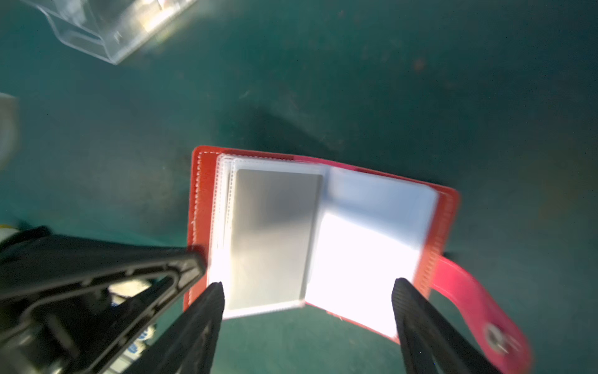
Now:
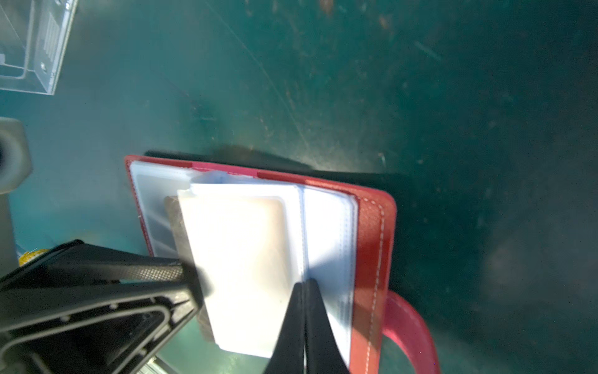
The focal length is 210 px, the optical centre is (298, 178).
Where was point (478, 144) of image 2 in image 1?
[480, 161]
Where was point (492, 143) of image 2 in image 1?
[486, 161]
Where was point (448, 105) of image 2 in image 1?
[468, 139]
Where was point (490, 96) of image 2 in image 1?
[487, 138]
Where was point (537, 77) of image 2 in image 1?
[507, 133]
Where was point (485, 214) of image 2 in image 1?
[479, 198]
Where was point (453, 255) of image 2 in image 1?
[460, 222]
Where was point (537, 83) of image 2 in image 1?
[507, 136]
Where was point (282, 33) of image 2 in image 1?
[379, 81]
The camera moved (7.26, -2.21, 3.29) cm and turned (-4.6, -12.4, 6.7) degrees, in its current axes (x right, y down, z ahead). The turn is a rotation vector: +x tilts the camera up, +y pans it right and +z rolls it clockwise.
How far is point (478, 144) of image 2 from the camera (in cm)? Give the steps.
Match in image 1: (480, 161)
Lens distortion: small
Without the rotation = (480, 161) rotated by (4.6, 12.4, -6.7) degrees = (578, 107)
Disparity in x = 578 - 478 = 100 px
Pixels from centre = 578 - 298 = 280 px
Depth = (focal length * move right - pixels from centre * move ahead) / disparity = (210 * 7.26 - 280 * 3.29) / 100 = (1524.6 - 921.2) / 100 = 603.4 / 100 = 6.0 cm
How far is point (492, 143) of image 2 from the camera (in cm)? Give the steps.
Match in image 1: (486, 161)
Lens distortion: small
Without the rotation = (486, 161) rotated by (4.6, 12.4, -6.7) degrees = (588, 105)
Disparity in x = 588 - 492 = 96 px
Pixels from centre = 588 - 298 = 290 px
Depth = (focal length * move right - pixels from centre * move ahead) / disparity = (210 * 7.26 - 290 * 3.29) / 96 = (1524.6 - 954.1) / 96 = 570.5 / 96 = 5.9 cm
